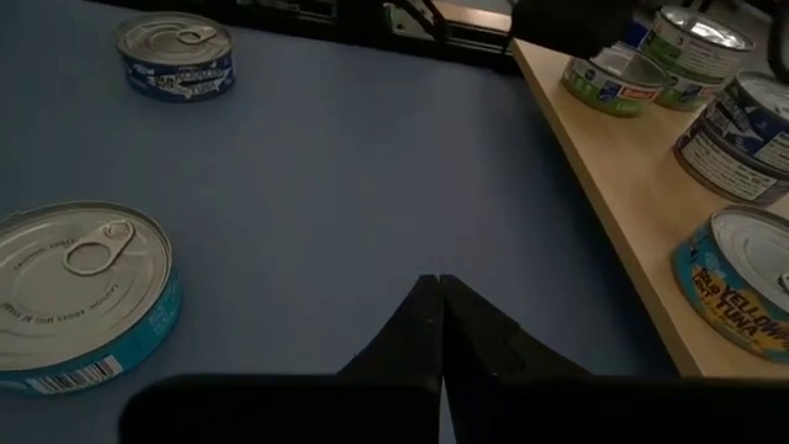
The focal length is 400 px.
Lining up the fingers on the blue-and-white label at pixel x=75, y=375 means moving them 14.3 cm to the left and 6.0 cm down.
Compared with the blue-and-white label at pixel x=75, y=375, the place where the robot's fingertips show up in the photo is higher.
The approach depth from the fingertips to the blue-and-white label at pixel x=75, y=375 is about 3.5 cm.
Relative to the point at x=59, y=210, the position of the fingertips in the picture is lower.
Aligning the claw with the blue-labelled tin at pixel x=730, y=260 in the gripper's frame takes 15.9 cm to the right and 3.3 cm down.
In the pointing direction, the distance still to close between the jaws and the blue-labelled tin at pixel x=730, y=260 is 8.7 cm.
